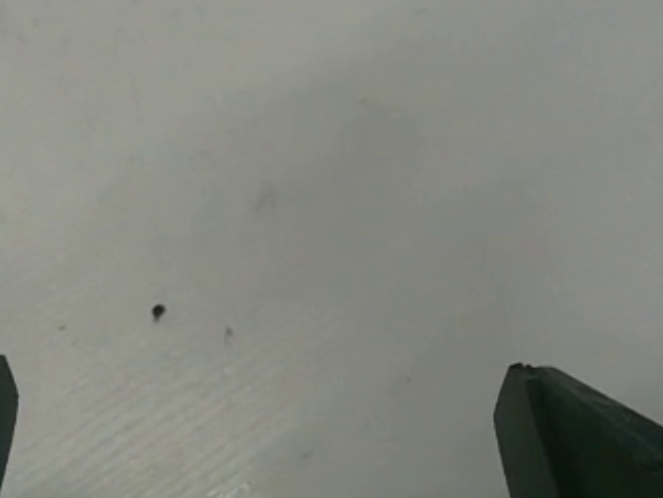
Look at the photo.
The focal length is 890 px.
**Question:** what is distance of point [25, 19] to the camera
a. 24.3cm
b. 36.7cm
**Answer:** b

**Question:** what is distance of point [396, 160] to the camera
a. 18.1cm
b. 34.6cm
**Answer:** b

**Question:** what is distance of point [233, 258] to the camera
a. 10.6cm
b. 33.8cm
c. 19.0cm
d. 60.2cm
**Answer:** b

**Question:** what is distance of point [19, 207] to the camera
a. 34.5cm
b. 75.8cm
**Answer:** a

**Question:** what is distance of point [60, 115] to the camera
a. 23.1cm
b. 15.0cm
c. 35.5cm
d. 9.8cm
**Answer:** c

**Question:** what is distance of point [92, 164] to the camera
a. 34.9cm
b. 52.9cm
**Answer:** a

